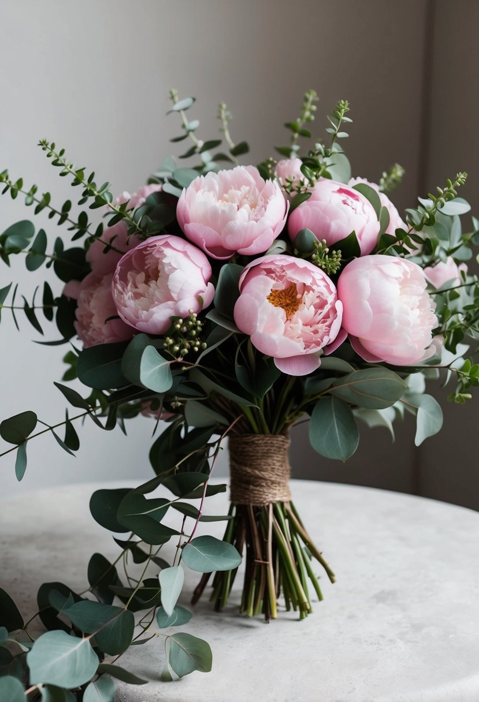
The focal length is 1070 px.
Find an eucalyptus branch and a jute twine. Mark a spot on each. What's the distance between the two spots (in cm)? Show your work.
Eucalyptus branch: pixel (88, 185), depth ≈ 97.1 cm
Jute twine: pixel (259, 469), depth ≈ 108.7 cm
Gap in the image plane ≈ 31.2 cm
Depth gap = 108.7 − 97.1 = 11.6 cm
Straight-line distance = √(gap in the image plane² + depth gap²) = √(31.2² + 11.6²) = 33.3 cm
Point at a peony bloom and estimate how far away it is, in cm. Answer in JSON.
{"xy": [289, 312], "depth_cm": 93.4}
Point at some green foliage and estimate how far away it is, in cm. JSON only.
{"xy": [62, 660], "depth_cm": 84.3}
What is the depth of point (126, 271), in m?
0.979
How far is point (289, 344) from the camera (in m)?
0.916
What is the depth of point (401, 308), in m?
0.935
